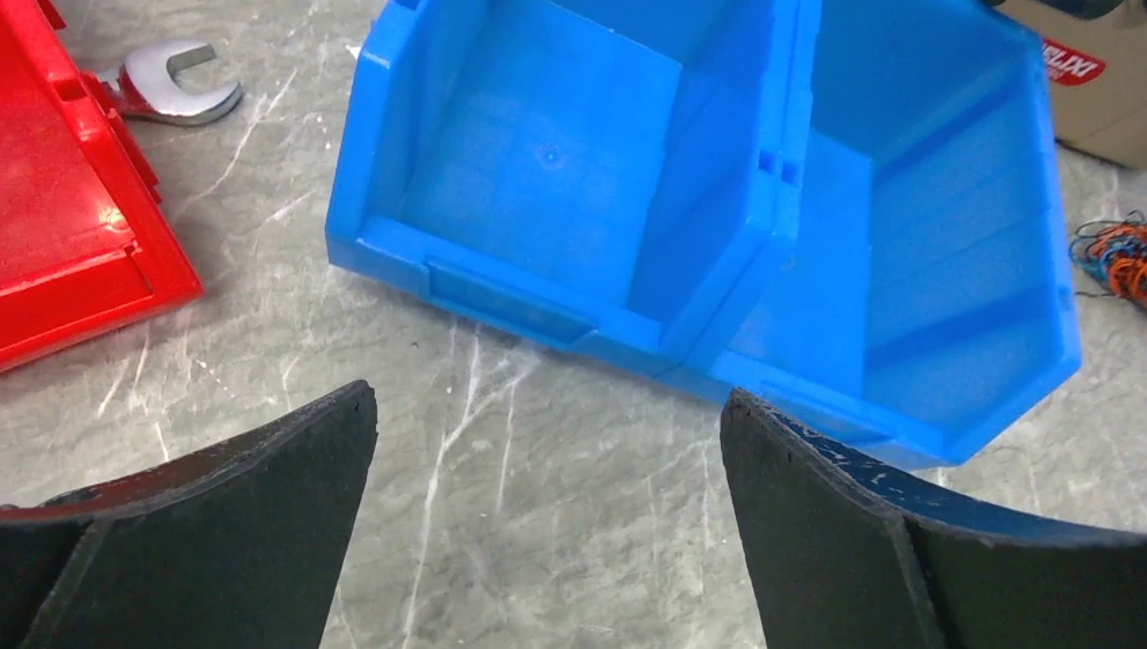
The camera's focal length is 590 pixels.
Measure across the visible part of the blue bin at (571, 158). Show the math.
Physical span ≈ 16.5 cm
Edge pixels: (345, 133), (799, 197)
Span in the image = √((799 − 345)² + (197 − 133)²) = 458 px
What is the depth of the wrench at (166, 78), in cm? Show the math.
Physical span ≈ 4.5 cm
Edge pixels: (145, 47), (197, 125)
Span in the image = √((197 − 145)² + (125 − 47)²) = 94 px
Distance from the camera = focal length × physical span ÷ span in the image = 590 × 4.5 ÷ 94 = 28.2 cm
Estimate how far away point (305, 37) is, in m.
0.305
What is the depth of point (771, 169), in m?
0.223
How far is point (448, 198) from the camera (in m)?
0.297
